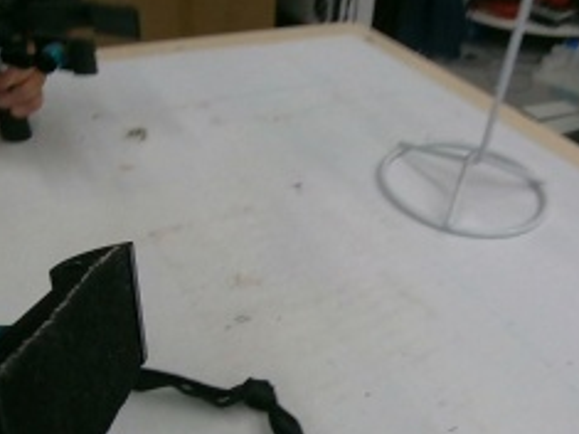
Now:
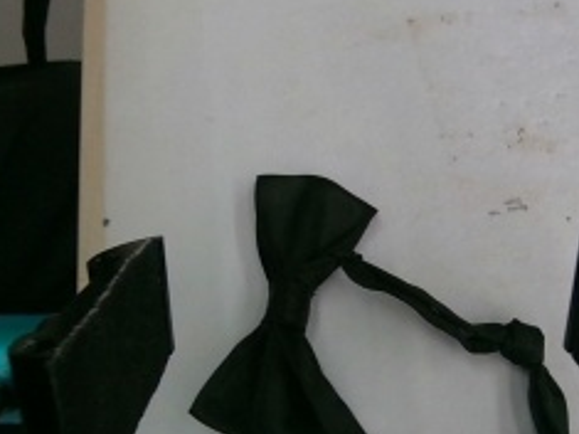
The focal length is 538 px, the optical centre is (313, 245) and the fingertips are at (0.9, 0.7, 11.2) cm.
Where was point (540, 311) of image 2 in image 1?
[271, 375]
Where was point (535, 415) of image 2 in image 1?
out of view
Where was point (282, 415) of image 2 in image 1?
out of view
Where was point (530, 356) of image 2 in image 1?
[263, 398]
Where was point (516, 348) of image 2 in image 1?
[251, 396]
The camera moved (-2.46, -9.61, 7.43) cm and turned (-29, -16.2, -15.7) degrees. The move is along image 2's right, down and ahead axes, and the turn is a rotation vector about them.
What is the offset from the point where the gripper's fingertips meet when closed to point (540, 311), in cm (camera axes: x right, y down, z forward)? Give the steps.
Same point in image 1: (271, 375)
Lens distortion: small
With the camera's turn undone = (271, 375) rotated by (29, 16.2, 15.7) degrees = (431, 103)
Shift in y = 103 − 311 = -208 px
Pixels from centre = 103 − 245 = -142 px
Depth = (focal length × move down − pixels from centre × move ahead) / shift = (538 × (-9.61) − (-142) × 7.43) / (-208) = (-5170.18 − (-1055.06)) / (-208) = -4115.12 / (-208) = 19.8 cm
Right of the camera = (x − centre x) × depth / focal length = (540 − 313) × 19.8 / 538 = 8.4 cm
Down from the camera = (y − centre y) × depth / focal length = (311 − 245) × 19.8 / 538 = 2.4 cm
From the fingertips = (right, down, depth) − fingertips = (8.4, 2.4, 19.8) − (0.9, 0.7, 11.2) = (7.5, 1.7, 8.6) cm
Between the fingers? no
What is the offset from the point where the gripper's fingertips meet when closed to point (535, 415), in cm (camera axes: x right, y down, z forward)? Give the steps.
Same point in image 1: out of view, so can't triangulate
Estimated depth ≈ 18.0 cm
Right of the camera = (x − centre x) × depth / focal length = (535 − 313) × 18.0 / 538 = 7.4 cm
Down from the camera = (y − centre y) × depth / focal length = (415 − 245) × 18.0 / 538 = 5.7 cm
From the fingertips = (right, down, depth) − fingertips = (7.4, 5.7, 18.0) − (0.9, 0.7, 11.2) = (6.5, 5.0, 6.8) cm
Between the fingers? no
